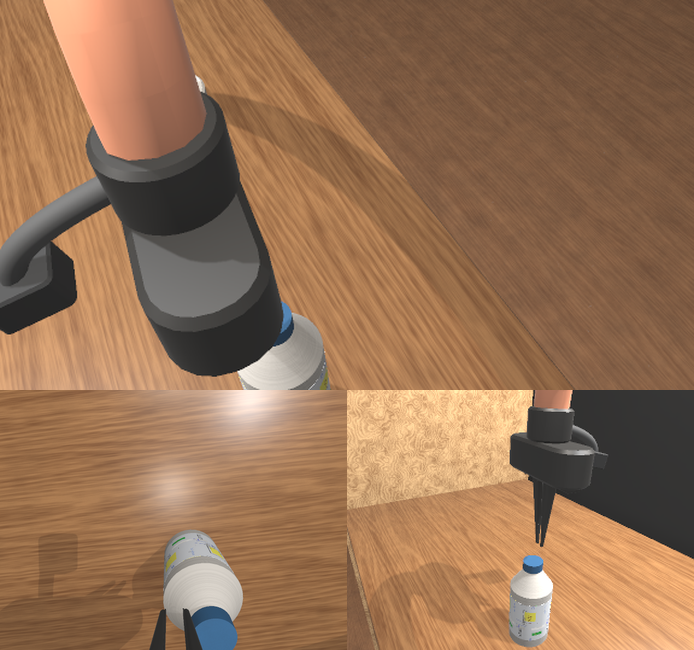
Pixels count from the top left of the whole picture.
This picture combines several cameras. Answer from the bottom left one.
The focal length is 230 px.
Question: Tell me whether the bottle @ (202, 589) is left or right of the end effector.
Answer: right

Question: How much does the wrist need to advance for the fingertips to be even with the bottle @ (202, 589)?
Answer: roughly 3.4 centimeters

